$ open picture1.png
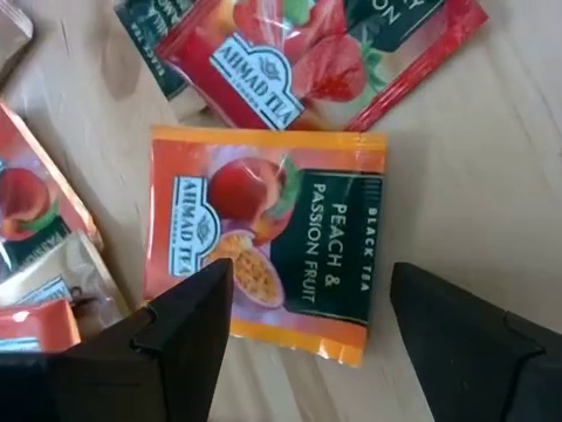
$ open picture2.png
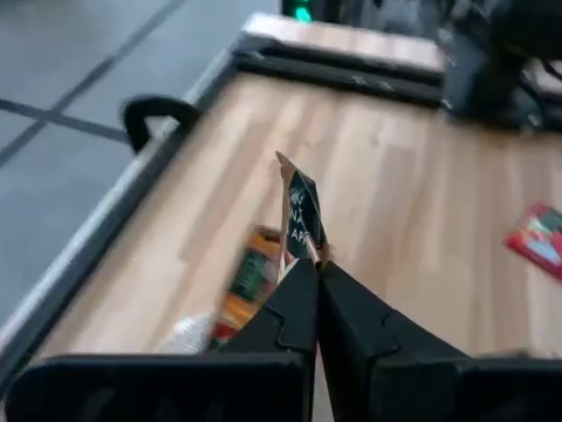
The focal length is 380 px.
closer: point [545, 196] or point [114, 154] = point [545, 196]
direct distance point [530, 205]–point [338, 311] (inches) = 17.3
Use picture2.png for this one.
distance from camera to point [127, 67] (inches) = 84.9
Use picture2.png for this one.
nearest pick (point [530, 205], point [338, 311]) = point [338, 311]
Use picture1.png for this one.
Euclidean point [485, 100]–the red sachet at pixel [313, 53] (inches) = 2.0
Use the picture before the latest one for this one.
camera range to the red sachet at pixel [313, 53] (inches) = 4.3
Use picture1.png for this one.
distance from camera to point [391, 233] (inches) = 4.3
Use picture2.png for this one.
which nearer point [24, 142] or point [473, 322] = point [473, 322]
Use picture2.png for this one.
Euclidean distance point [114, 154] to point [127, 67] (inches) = 28.6
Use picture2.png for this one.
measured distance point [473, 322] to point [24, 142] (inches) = 79.4
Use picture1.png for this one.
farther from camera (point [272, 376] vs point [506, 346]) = point [272, 376]
